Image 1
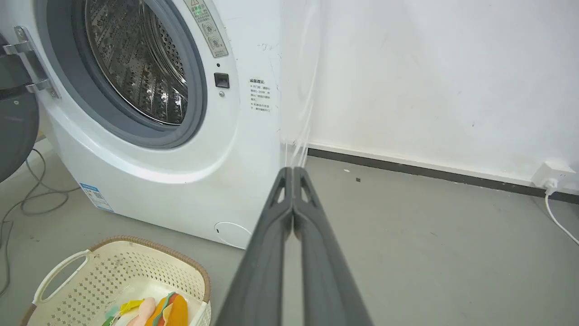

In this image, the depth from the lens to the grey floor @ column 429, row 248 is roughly 66.0 cm.
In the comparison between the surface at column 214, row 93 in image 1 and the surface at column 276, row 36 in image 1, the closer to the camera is the surface at column 276, row 36 in image 1.
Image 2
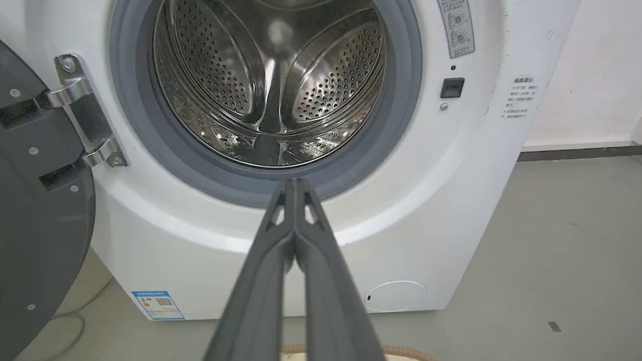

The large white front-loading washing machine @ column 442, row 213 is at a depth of 41.4 cm.
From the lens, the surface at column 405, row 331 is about 58.8 cm away.
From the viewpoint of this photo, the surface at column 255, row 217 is 42.8 cm away.
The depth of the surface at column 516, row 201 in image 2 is 87.5 cm.
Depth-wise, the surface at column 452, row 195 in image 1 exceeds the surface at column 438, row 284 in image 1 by 25.8 cm.
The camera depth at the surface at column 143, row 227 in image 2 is 39.8 cm.
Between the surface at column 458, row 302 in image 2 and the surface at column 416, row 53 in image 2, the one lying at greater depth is the surface at column 458, row 302 in image 2.
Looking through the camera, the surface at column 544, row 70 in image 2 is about 29.7 cm away.
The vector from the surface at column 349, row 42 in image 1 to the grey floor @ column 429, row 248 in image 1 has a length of 68.8 cm.
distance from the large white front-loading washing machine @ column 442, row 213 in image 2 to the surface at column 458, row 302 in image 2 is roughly 33.5 cm
